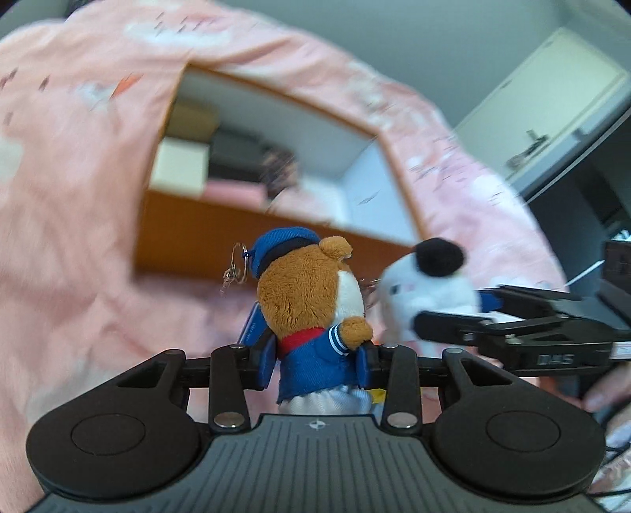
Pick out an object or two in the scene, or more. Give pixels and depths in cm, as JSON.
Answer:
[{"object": "brown plush bear", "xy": [312, 292], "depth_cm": 13.2}]

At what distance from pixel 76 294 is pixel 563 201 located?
7.815 feet

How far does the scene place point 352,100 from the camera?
57.2cm

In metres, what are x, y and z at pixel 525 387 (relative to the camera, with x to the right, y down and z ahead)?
(0.056, 0.032, 0.061)

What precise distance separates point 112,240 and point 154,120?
0.180 m

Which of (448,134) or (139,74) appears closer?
(139,74)

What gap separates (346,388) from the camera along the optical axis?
114 mm

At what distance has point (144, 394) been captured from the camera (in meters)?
0.062

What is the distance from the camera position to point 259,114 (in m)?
0.339

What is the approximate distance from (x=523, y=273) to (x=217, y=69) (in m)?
0.507

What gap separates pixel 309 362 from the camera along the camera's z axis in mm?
118

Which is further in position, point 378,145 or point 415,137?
point 415,137

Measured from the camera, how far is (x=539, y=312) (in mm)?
183

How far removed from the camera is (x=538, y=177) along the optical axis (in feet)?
5.350

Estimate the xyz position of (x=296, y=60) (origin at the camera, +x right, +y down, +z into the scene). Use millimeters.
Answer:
(-44, -417, 487)

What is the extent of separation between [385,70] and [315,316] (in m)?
2.130

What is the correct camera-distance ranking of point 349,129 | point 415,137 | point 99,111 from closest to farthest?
point 99,111 < point 349,129 < point 415,137

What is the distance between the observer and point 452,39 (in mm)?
1450
